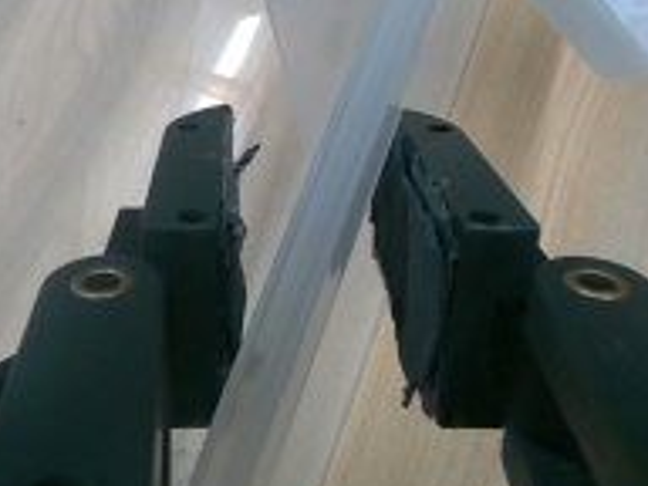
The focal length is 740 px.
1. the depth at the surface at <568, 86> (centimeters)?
That's 19.3 centimeters.
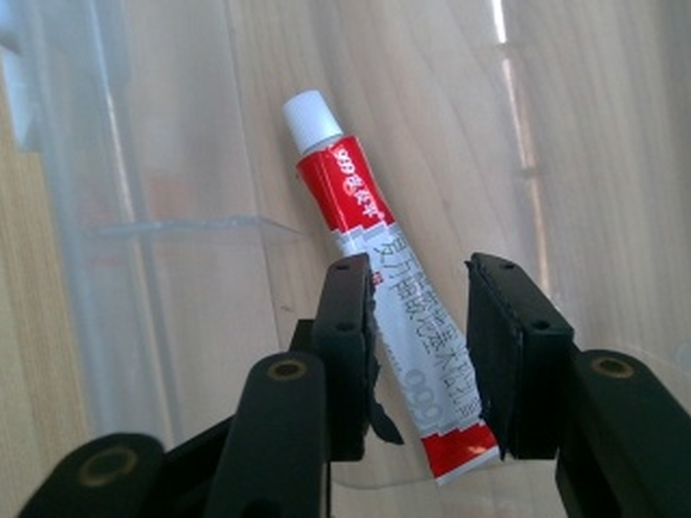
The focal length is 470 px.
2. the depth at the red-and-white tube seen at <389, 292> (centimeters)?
That's 14.3 centimeters.
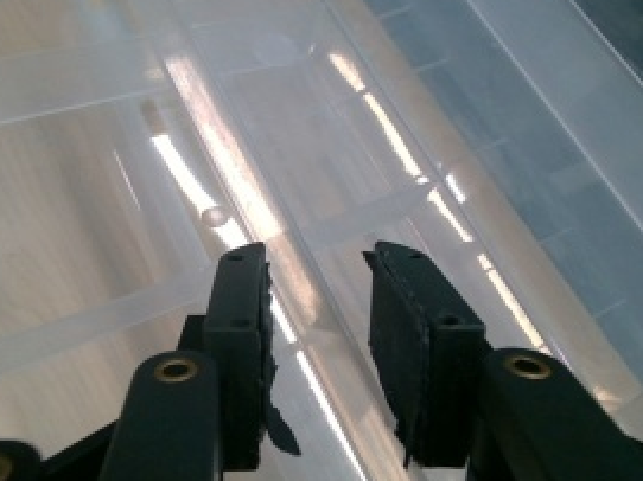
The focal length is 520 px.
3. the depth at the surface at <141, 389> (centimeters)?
That's 6.4 centimeters.
